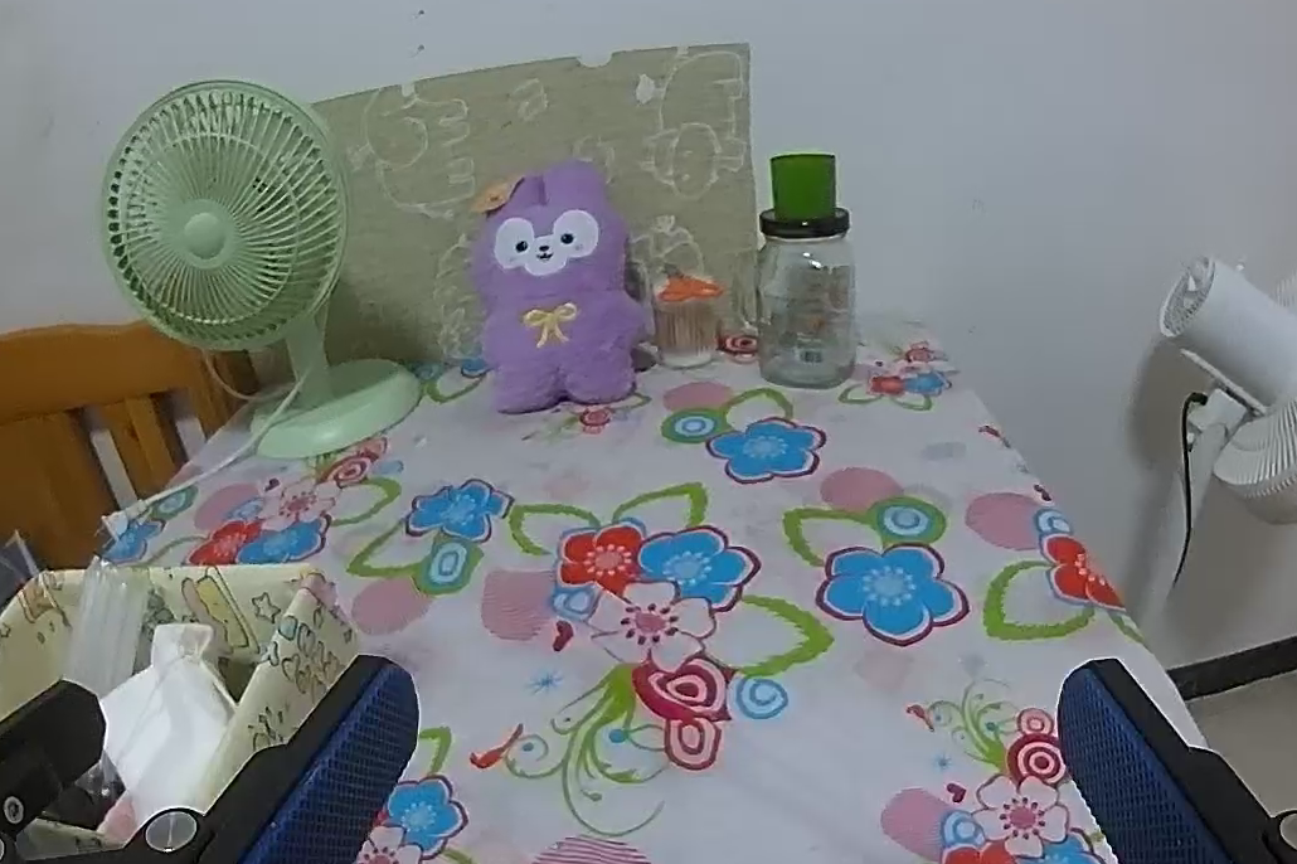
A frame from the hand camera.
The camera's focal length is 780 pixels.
Q: In 'the purple plush toy is ___ the camera than the white drawstring pouch', which phrase, closer to or farther from, would make the sentence wrong?
A: closer to
Q: To retreat from the pale yellow fabric box located at (290, 653), should a gripper at the image's centre head right or left in the picture?
A: right
Q: After rotating the image 180 degrees, would the purple plush toy be shown lower than the white drawstring pouch?
A: yes
Q: From this camera angle, which side of the purple plush toy should you avoid searching to find the white drawstring pouch: right or left?
A: right
Q: To look directly at the white drawstring pouch, should a person facing the camera head-on turn left or right?
A: right
Q: Trimming the image from the top edge downward, which of the purple plush toy or the white drawstring pouch stays visible longer?
A: the white drawstring pouch
